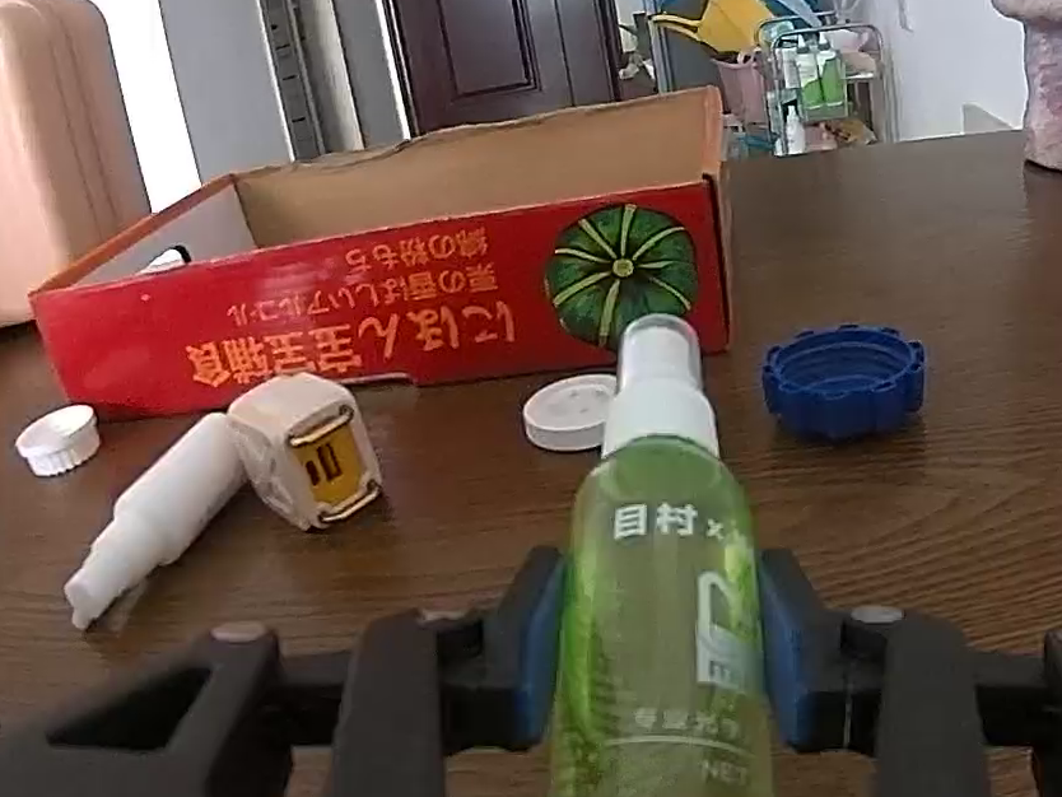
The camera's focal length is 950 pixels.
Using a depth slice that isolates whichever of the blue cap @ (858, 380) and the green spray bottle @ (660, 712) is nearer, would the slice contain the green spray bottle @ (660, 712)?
yes
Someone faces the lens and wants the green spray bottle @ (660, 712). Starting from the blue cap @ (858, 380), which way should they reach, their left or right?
right
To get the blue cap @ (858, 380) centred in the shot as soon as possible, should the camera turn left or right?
right
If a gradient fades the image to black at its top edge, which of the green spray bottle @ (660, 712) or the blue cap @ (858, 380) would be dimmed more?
the blue cap
